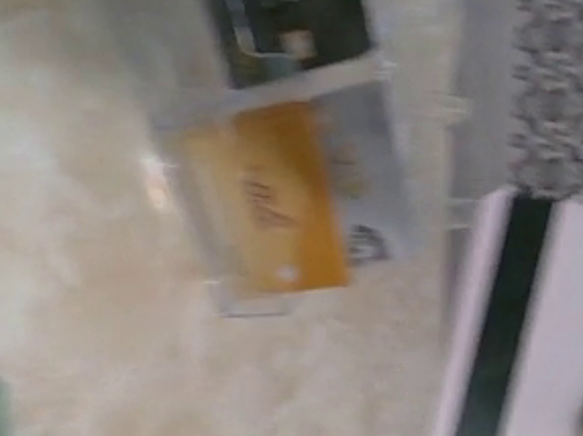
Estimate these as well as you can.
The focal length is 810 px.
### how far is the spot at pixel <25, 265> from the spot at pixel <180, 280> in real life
3.5 inches.

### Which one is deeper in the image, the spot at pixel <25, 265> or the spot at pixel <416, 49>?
The spot at pixel <416, 49>.

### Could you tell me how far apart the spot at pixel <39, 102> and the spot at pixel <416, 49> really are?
15.6 inches.

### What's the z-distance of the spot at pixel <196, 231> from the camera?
13.7 inches.

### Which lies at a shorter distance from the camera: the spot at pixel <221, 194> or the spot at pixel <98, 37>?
The spot at pixel <98, 37>.

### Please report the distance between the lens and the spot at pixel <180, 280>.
13.3 inches.

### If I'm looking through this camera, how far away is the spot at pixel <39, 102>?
10.4 inches.

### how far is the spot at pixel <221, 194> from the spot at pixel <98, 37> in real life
3.3 inches.

